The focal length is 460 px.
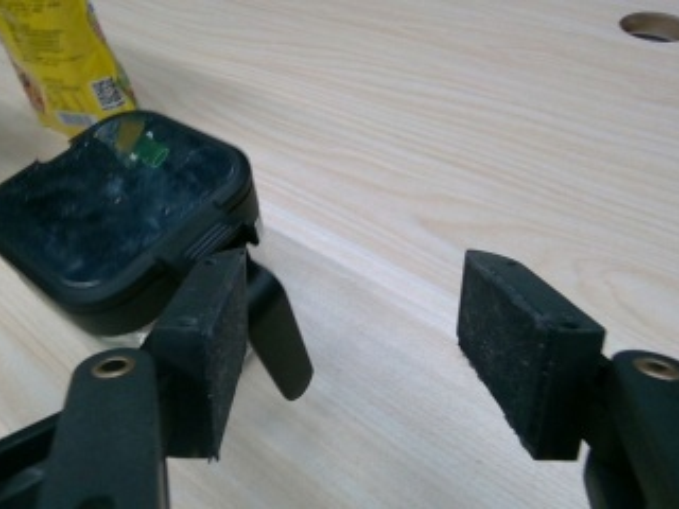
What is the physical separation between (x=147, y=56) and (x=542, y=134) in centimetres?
31.7

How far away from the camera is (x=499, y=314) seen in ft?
0.285

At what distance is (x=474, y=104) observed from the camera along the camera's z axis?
0.313 metres

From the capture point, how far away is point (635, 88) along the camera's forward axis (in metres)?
0.317

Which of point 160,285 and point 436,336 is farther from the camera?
point 436,336

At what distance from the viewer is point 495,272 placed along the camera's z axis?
91mm

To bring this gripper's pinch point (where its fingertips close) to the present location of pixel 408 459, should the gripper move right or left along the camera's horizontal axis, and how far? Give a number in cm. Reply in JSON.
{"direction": "right", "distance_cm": 2.3}

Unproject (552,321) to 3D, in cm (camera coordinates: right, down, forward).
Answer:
(3.3, 1.0, 7.3)

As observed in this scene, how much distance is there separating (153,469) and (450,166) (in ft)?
0.835

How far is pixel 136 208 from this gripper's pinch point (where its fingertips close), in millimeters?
71

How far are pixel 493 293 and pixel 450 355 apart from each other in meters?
0.117

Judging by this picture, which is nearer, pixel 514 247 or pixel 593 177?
pixel 514 247

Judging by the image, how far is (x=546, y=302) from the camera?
79mm

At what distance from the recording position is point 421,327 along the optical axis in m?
0.209

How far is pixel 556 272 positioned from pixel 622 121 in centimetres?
13.6

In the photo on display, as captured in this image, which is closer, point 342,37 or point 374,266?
point 374,266

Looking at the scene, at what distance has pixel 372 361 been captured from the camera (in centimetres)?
19.9

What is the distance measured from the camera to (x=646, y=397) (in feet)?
0.203

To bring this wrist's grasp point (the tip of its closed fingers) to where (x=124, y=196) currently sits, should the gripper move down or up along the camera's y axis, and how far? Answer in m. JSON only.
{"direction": "up", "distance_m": 0.025}

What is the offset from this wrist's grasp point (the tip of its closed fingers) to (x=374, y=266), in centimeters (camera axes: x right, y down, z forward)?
(1.5, -0.1, 11.9)

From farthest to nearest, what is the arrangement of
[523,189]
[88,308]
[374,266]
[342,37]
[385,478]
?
[342,37]
[523,189]
[374,266]
[385,478]
[88,308]

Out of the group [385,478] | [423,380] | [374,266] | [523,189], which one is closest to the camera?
[385,478]

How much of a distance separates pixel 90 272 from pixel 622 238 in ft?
0.780

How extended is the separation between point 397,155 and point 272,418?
0.565ft

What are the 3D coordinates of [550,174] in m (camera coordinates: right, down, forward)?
(0.119, -0.045, 0.267)

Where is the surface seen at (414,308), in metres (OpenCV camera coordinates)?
(0.034, 0.025, 0.215)

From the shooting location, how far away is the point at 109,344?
0.207 m
